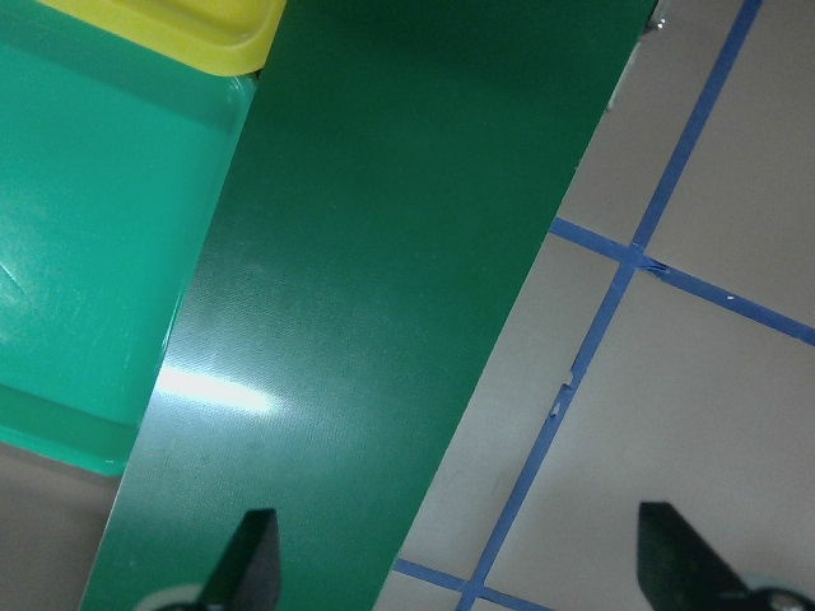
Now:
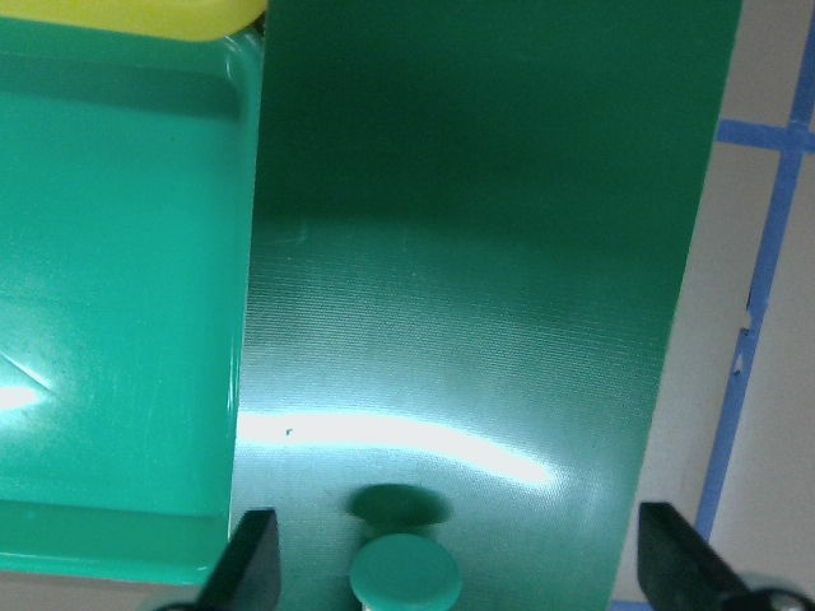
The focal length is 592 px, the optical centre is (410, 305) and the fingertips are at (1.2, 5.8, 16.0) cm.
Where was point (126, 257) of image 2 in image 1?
[113, 210]
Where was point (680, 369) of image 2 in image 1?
[511, 403]
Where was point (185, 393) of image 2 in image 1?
[131, 324]
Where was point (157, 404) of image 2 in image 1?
[108, 326]
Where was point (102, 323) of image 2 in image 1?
[80, 254]
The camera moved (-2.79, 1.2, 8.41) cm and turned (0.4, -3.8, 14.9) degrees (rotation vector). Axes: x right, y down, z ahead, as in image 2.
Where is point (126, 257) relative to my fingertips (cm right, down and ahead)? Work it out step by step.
In image 1: (113, 210)
Lens distortion: small
Corrected for the turn = (113, 210) rotated by (-0.4, 3.8, -14.9) degrees = (147, 289)
Shift in y = 289 - 257 = 32 px
Pixels from centre = 289 - 305 = -16 px
Depth = (focal length * move down - pixels from centre * move ahead) / shift = (592 * 1.2 - (-16) * 8.41) / 32 = (710.4 - (-134.56)) / 32 = 844.96 / 32 = 26.4 cm
Right of the camera = (x - centre x) * depth / focal length = (126 - 410) * 26.4 / 592 = -12.7 cm
Down from the camera = (y - centre y) * depth / focal length = (257 - 305) * 26.4 / 592 = -2.1 cm
From the fingertips = (right, down, depth) - fingertips = (-12.7, -2.1, 26.4) - (1.2, 5.8, 16.0) = (-13.9, -7.9, 10.4) cm
Between the fingers? no
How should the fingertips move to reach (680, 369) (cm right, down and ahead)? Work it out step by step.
In image 1: (511, 403)
Lens distortion: small
Corrected for the turn = (511, 403) rotated by (-0.4, 3.8, -14.9) degrees = (574, 374)
Shift in x = 574 - 680 = -106 px
Pixels from centre = 574 - 410 = 164 px
Depth = (focal length * move right - pixels from centre * move ahead) / shift = (592 * (-2.79) - 164 * 8.41) / (-106) = (-1651.68 - 1379.24) / (-106) = -3030.92 / (-106) = 28.6 cm
Right of the camera = (x - centre x) * depth / focal length = (680 - 410) * 28.6 / 592 = 13.0 cm
Down from the camera = (y - centre y) * depth / focal length = (369 - 305) * 28.6 / 592 = 3.1 cm
From the fingertips = (right, down, depth) - fingertips = (13.0, 3.1, 28.6) - (1.2, 5.8, 16.0) = (11.8, -2.7, 12.6) cm
Between the fingers? no
